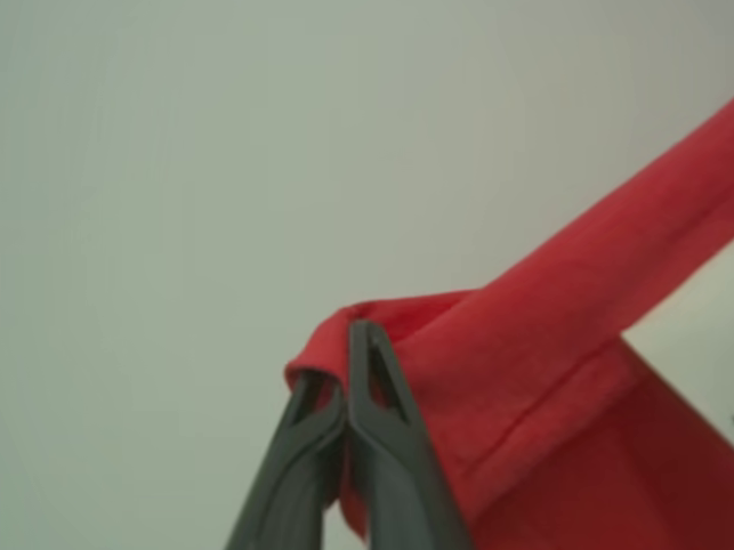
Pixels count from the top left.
How much distance separates the camera from pixel (43,492)?
Answer: 33.5 cm
What distance is pixel (37,321) from the camera at?
Answer: 34.7 cm
Tell me if pixel (565,13) is nearer to the camera than 20 cm. (Y/N)
Answer: N
What distance separates pixel (501,239) from the camera?
Answer: 39.5 cm
Distance, pixel (565,13) to pixel (110,391)?
Answer: 40.5 cm
Please tell me the depth of pixel (59,183) as seen from the camera.
Answer: 35.6 cm
